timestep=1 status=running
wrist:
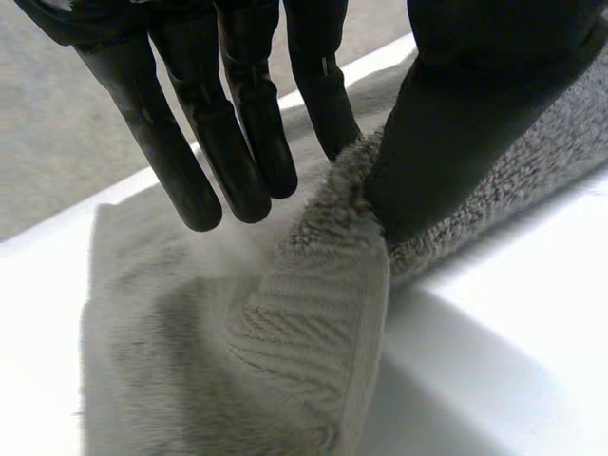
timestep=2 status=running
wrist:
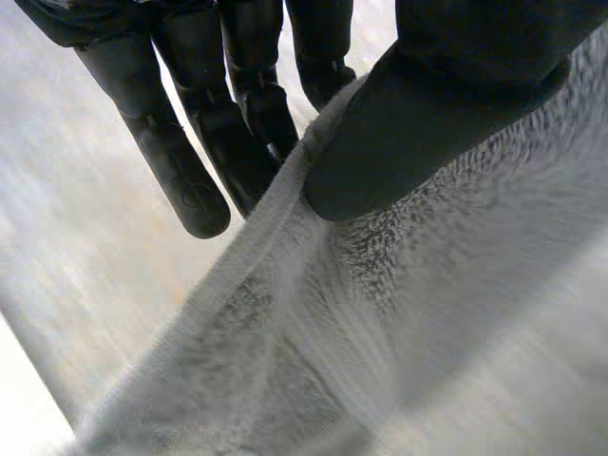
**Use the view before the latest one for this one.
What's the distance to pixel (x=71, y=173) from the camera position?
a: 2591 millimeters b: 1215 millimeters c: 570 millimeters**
c: 570 millimeters

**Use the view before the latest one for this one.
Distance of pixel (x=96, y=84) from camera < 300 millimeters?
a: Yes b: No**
b: No

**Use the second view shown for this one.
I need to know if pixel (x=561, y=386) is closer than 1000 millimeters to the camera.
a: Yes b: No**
a: Yes

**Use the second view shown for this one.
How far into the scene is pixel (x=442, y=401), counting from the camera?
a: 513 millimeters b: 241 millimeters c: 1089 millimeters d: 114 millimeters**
a: 513 millimeters

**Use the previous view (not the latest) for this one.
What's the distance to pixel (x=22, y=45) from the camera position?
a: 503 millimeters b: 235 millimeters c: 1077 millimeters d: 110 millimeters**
a: 503 millimeters

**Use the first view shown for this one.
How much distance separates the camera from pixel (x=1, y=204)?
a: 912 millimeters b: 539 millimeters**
b: 539 millimeters

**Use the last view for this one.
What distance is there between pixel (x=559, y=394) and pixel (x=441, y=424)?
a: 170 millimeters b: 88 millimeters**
a: 170 millimeters

